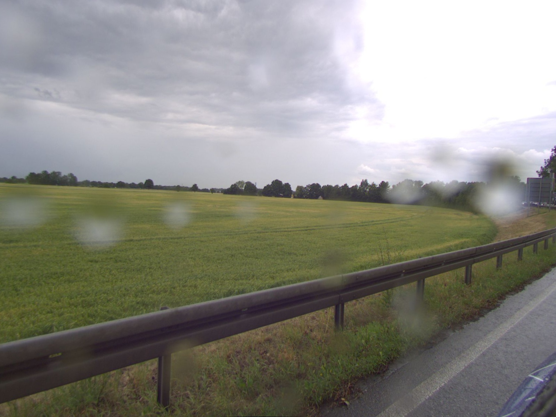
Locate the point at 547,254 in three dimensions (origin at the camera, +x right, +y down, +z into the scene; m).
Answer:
(7.53, 1.22, 10.01)

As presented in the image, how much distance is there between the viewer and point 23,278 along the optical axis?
10.1 m

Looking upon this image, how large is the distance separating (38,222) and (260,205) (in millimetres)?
54392

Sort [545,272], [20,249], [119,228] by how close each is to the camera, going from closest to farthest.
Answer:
[545,272], [20,249], [119,228]

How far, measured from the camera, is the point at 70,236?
19.1 metres

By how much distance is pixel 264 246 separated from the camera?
1957cm

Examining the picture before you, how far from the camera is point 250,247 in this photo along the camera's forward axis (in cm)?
1888

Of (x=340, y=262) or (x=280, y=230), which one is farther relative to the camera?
(x=280, y=230)

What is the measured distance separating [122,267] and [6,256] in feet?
17.8

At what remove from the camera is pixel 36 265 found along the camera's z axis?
1192 centimetres

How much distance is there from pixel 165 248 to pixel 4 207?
104 feet

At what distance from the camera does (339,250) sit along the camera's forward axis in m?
19.4

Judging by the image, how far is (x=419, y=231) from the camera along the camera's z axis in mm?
34596

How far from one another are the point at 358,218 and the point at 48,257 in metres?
43.6

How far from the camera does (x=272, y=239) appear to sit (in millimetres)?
22280

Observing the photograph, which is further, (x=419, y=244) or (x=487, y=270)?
(x=419, y=244)

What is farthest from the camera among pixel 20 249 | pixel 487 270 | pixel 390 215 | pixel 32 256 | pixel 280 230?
pixel 390 215

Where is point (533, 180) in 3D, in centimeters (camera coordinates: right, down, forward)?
(4920, -526, 6875)

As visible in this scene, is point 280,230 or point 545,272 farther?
point 280,230

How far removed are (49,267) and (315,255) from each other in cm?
1134

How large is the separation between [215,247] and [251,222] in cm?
1849

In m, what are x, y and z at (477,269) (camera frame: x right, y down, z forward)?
(4.39, 1.30, 7.83)

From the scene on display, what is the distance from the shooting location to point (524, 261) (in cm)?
879
